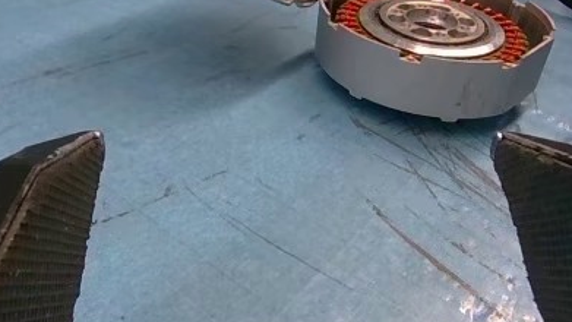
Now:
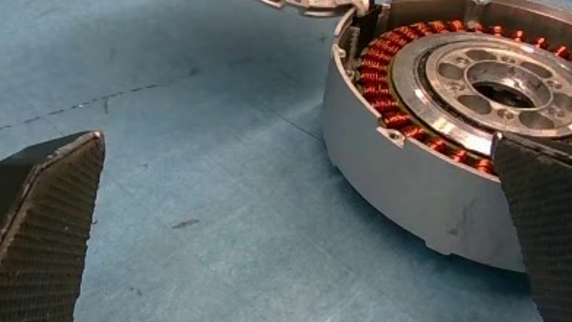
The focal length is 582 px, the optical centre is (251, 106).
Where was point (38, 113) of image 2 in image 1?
hidden
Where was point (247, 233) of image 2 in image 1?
out of view
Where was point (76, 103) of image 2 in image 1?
hidden
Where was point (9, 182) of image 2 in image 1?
on the gripper
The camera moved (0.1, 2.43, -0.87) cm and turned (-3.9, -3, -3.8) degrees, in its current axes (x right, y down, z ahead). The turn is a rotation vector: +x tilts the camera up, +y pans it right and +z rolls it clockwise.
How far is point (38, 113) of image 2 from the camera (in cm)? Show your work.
Same point in image 1: hidden, so can't triangulate
Depth by eye: about 17.2 cm
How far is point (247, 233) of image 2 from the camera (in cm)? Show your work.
Same point in image 1: out of view, so can't triangulate
Depth by eye: about 14.2 cm
